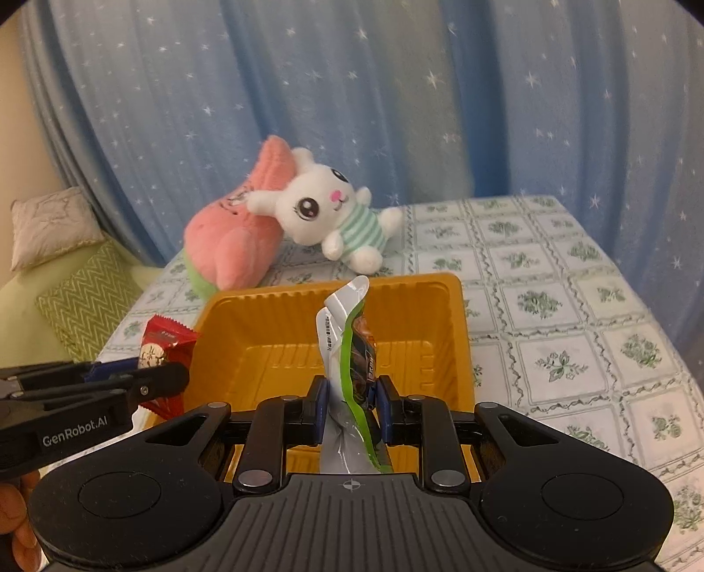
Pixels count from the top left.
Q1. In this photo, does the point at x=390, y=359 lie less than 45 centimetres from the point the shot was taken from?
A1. Yes

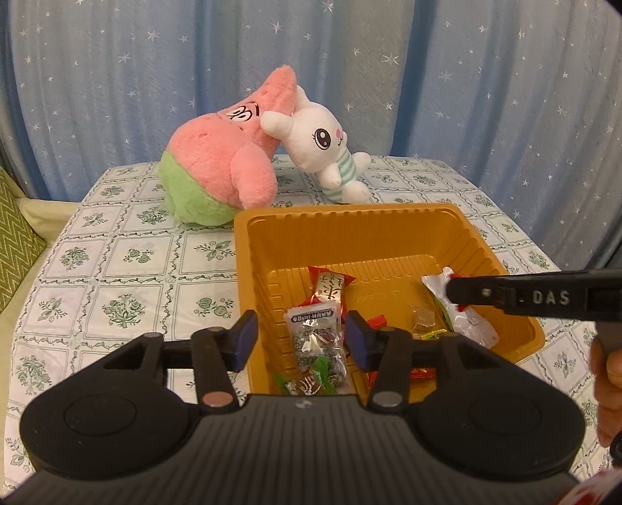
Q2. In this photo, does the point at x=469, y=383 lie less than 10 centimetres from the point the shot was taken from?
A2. Yes

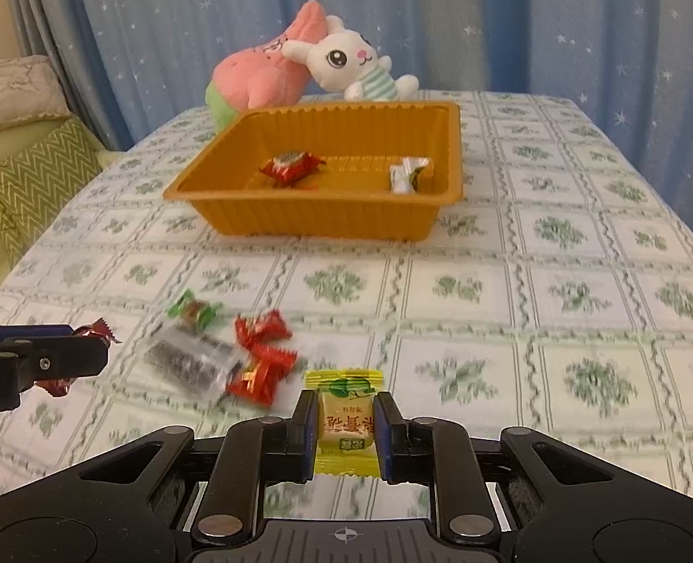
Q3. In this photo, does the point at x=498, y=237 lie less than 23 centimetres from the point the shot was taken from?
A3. No

